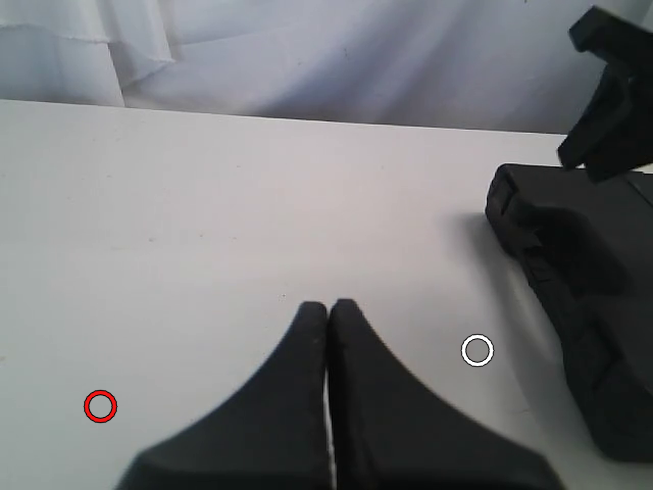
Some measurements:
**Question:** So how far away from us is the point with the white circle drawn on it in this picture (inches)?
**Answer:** roughly 14.0 in

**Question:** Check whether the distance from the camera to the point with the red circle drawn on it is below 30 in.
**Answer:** yes

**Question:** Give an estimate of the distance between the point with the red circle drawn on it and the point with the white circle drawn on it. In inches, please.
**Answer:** roughly 9.8 in

